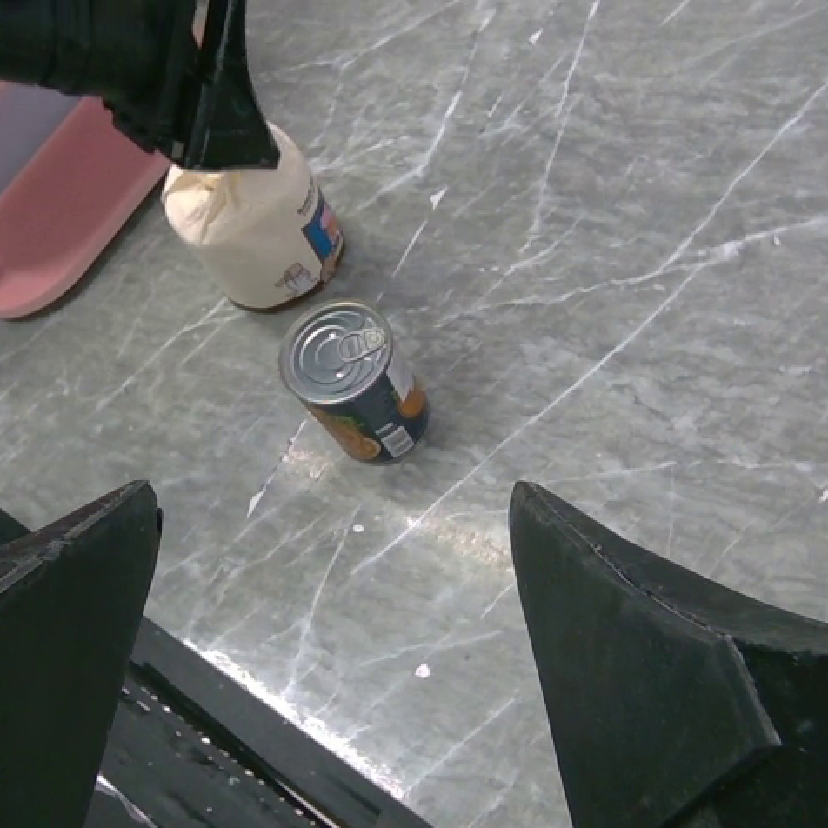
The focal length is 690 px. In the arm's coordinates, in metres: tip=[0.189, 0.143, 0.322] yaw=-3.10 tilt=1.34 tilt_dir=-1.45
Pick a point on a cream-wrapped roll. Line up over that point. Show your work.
Cream-wrapped roll: at (263, 233)
Going straight down, the gripper lands at: (524, 658)
Gap right in the picture ~ -0.150 m
Gap up in the picture ~ 0.295 m
Picture right, in the arm's axes = (cos(yaw), sin(yaw)) = (cos(-3.10), sin(-3.10)) = (-0.999, -0.042)
Picture up, in the arm's axes = (-sin(yaw), cos(yaw)) = (0.042, -0.999)
Move = gap right * picture right + gap up * picture up = -0.150 * (-0.999, -0.042) + 0.295 * (0.042, -0.999) = (0.162, -0.288) m
New position = tip + move = (0.189, 0.143) + (0.162, -0.288) = (0.351, -0.145) m
Length of the move = sqrt(0.162**2 + (-0.288)**2) = 0.330 m
Already lined up (within 0.02 m)? 0.330 >= 0.02, so no
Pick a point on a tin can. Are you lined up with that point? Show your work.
Tin can: at (345, 366)
Going straight down, the gripper lands at: (524, 658)
Gap right in the picture ~ -0.078 m
Gap up in the picture ~ 0.161 m
Picture right, in the arm's axes = (cos(yaw), sin(yaw)) = (cos(-3.10), sin(-3.10)) = (-0.999, -0.042)
Picture up, in the arm's axes = (-sin(yaw), cos(yaw)) = (0.042, -0.999)
Move = gap right * picture right + gap up * picture up = -0.078 * (-0.999, -0.042) + 0.161 * (0.042, -0.999) = (0.085, -0.158) m
New position = tip + move = (0.189, 0.143) + (0.085, -0.158) = (0.274, -0.015) m
Length of the move = sqrt(0.085**2 + (-0.158)**2) = 0.179 m
Lined up (within 0.02 m)? 0.179 >= 0.02, so no
